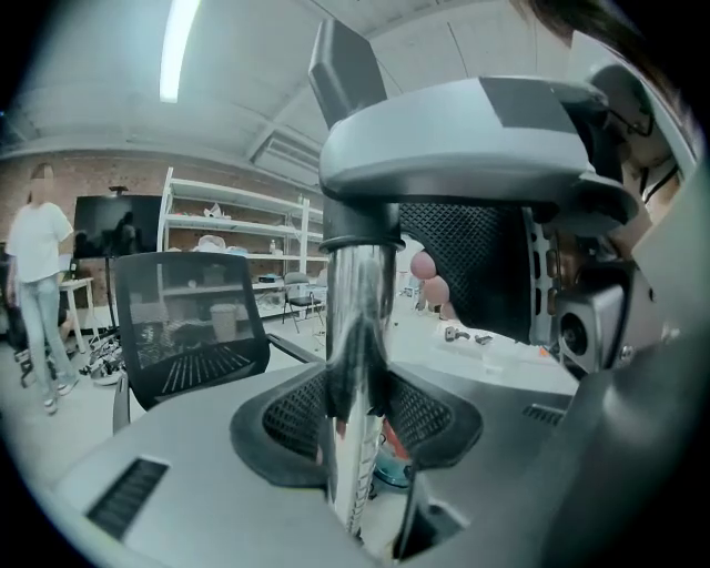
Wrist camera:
Input: For this image, determine the depth of the surface at [209, 292]. Measure in metres.
Output: 0.51
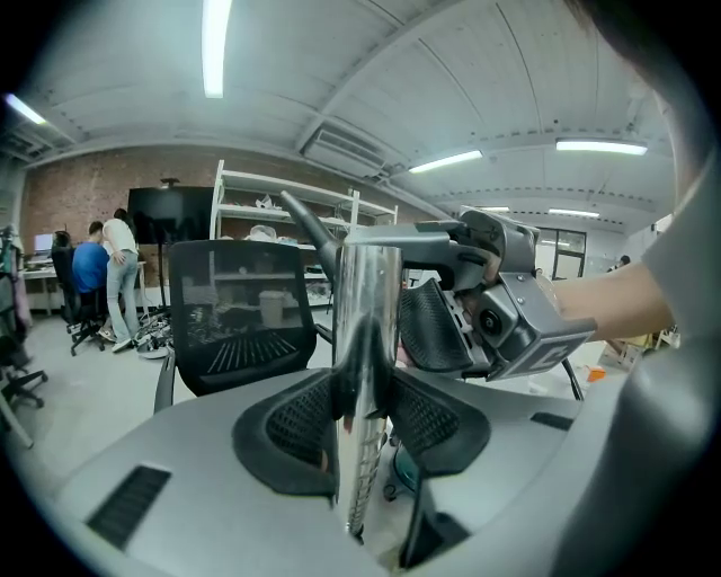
Input: For this image, determine the depth of the surface at [205, 331]. Measure in metres.
Output: 0.43
